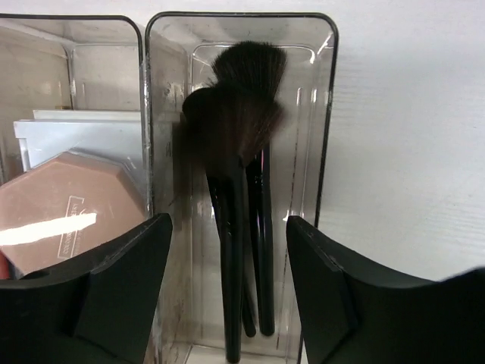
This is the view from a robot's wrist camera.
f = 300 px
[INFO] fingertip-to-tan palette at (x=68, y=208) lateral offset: 7 centimeters left
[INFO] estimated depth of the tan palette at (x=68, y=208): 13 centimeters
